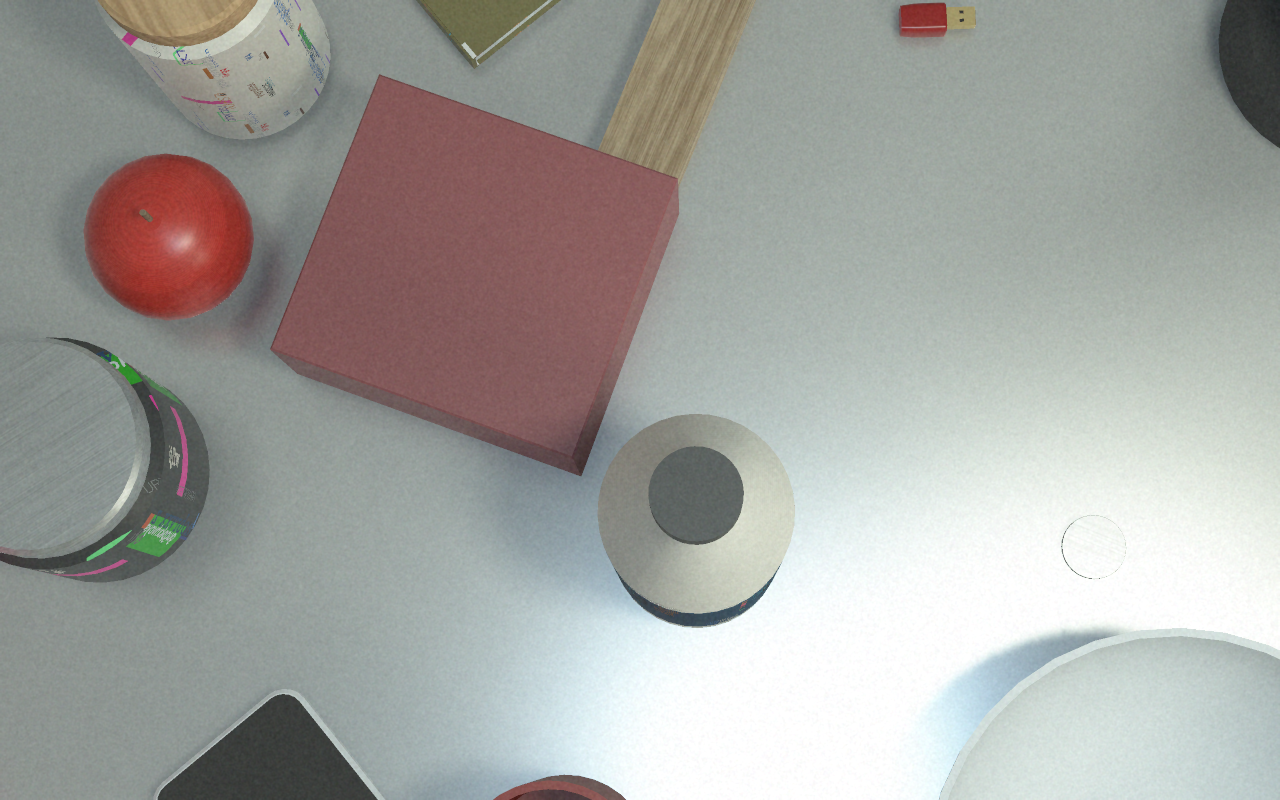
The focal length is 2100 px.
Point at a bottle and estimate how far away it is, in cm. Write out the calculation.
Position in the image: (696, 518)
Endpoints: (611, 562), (787, 474)
Span in the image = sqrt((787 - 611)**2 + (562 - 474)**2) = 197 px
Physical span ~ 6.6 cm
Depth = focal length * physical span / span in the image = 2100 * 6.6 / 197 = 70.4 cm
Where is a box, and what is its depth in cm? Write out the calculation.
Position in the image: (479, 274)
Endpoints: (323, 216), (635, 329)
Span in the image = sqrt((635 - 323)**2 + (329 - 216)**2) = 332 px
Physical span ~ 12.8 cm
Depth = focal length * physical span / span in the image = 2100 * 12.8 / 332 = 81.0 cm
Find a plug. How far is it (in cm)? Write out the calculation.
Position in the image: (933, 19)
Endpoints: (899, 21), (975, 18)
Span in the image = sqrt((975 - 899)**2 + (21 - 18)**2) = 76 px
Physical span ~ 3.2 cm
Depth = focal length * physical span / span in the image = 2100 * 3.2 / 76 = 88.4 cm
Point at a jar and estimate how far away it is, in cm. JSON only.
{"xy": [93, 463], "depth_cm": 75.0}
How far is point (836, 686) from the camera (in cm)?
82.7
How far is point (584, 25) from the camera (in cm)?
87.2
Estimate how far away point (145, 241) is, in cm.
80.1
